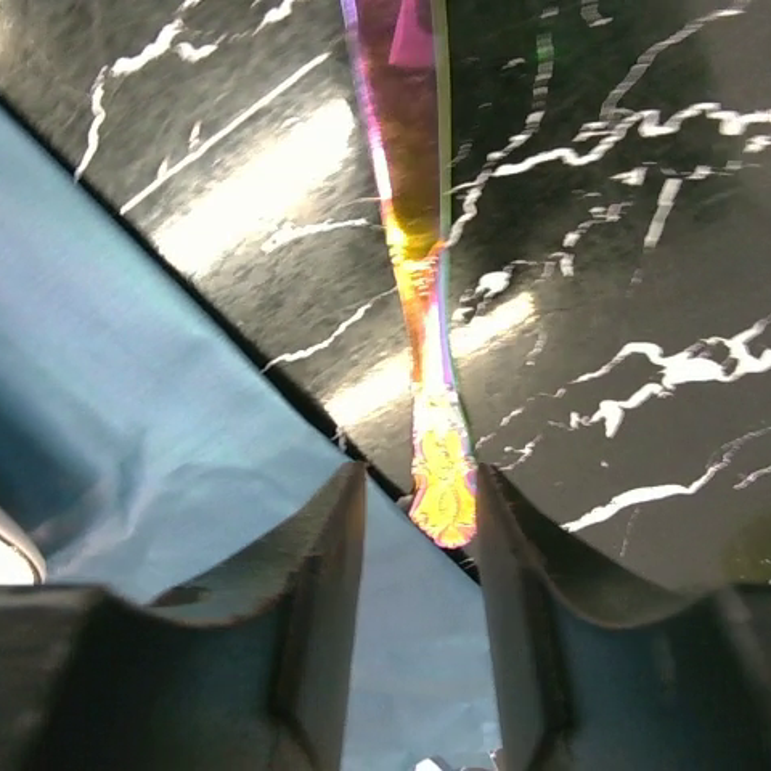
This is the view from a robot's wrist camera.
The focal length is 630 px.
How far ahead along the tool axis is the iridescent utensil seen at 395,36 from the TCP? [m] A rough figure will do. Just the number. 0.07
